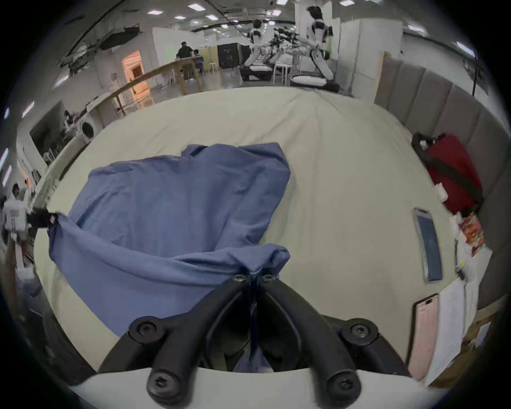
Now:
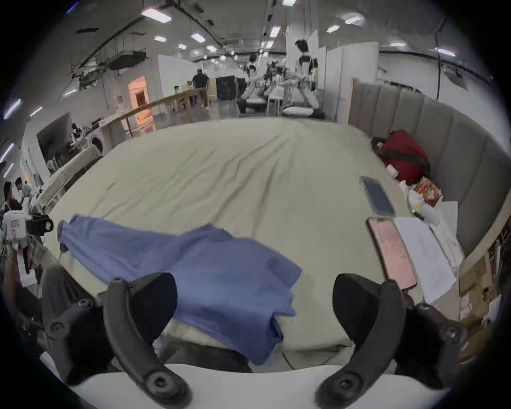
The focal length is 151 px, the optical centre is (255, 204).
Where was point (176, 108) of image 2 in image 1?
[175, 79]
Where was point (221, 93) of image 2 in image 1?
[223, 61]
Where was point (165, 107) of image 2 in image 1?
[162, 78]
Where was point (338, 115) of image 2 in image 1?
[354, 88]
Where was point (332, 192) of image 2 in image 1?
[383, 252]
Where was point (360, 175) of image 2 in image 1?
[413, 206]
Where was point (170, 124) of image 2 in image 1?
[169, 96]
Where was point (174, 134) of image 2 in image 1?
[154, 113]
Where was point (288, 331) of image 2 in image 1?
out of view
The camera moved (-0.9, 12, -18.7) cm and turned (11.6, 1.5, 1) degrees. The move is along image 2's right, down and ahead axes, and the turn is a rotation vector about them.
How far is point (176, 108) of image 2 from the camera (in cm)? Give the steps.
Same point in image 1: (175, 79)
Lens distortion: too large to triangulate
Depth by eye ≈ 518.1 cm
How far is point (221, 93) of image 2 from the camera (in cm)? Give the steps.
Same point in image 1: (223, 61)
Lens distortion: too large to triangulate
Depth by eye ≈ 594.0 cm
